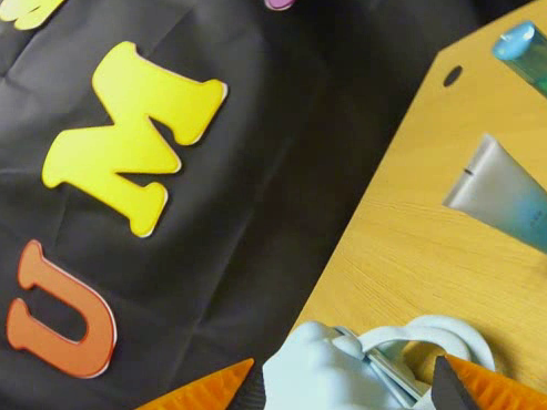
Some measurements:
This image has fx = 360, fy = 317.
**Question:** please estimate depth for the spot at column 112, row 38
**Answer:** ~66 cm

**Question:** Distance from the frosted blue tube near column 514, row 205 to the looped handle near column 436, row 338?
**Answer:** ~11 cm

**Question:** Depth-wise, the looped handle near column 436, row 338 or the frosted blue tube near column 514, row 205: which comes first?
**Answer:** The frosted blue tube

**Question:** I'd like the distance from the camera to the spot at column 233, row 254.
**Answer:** ~67 cm

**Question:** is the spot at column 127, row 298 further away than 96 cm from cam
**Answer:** No

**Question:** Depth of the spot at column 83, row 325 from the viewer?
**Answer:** ~65 cm

